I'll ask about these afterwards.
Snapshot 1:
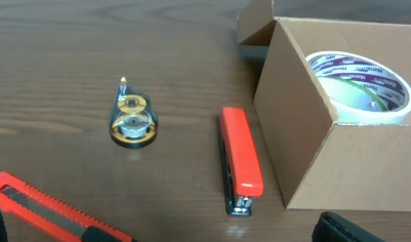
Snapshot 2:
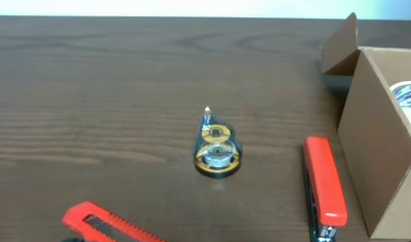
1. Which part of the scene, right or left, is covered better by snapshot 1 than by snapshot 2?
Right
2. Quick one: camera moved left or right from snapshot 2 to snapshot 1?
Right
